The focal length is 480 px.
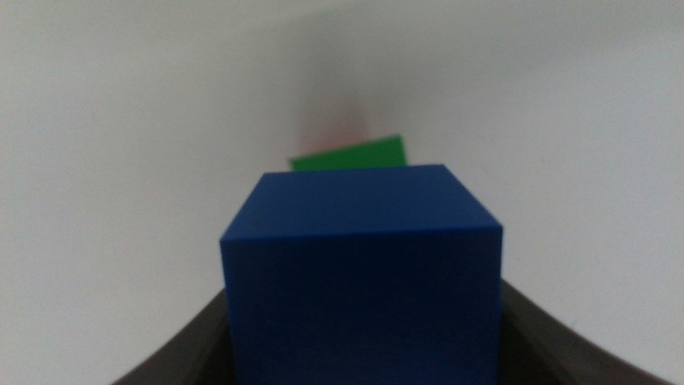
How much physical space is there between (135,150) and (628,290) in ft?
1.038

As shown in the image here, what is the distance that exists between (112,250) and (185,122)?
89mm

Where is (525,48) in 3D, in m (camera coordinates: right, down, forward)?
(0.114, -0.090, 0.303)

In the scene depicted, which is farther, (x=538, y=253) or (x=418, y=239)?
(x=538, y=253)

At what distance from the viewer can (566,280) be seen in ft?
0.993

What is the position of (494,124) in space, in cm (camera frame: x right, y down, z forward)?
(9.5, -4.2, 30.2)

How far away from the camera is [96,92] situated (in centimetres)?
29.4

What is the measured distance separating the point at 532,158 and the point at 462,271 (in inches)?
8.95

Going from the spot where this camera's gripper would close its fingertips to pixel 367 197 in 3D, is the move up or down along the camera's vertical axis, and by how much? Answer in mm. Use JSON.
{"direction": "up", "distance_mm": 30}

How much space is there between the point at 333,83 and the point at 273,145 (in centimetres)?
5.4

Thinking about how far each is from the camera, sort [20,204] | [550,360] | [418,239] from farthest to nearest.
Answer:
[20,204]
[418,239]
[550,360]

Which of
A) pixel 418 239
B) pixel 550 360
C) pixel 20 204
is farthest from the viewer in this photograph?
pixel 20 204

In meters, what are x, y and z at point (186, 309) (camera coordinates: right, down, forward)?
(-0.094, 0.071, 0.295)

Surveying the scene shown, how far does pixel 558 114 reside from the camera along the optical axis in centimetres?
30.3

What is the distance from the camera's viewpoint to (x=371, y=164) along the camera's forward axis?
0.243 meters

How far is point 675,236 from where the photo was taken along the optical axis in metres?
0.305

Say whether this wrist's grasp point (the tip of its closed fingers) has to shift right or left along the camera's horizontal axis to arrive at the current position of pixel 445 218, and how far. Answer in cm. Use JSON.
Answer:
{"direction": "right", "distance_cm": 1.9}

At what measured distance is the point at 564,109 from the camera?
0.995 feet

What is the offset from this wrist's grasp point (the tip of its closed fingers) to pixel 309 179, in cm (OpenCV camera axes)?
(-1.5, -3.6, 3.8)

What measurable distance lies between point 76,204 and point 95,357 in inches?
3.66

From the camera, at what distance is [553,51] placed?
0.304 m

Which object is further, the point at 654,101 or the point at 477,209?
the point at 654,101

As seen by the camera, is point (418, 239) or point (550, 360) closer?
point (550, 360)

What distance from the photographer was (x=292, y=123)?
0.297 m

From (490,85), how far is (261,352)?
0.251 meters

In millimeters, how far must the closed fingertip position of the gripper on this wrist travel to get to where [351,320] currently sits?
20

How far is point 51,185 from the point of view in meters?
0.292
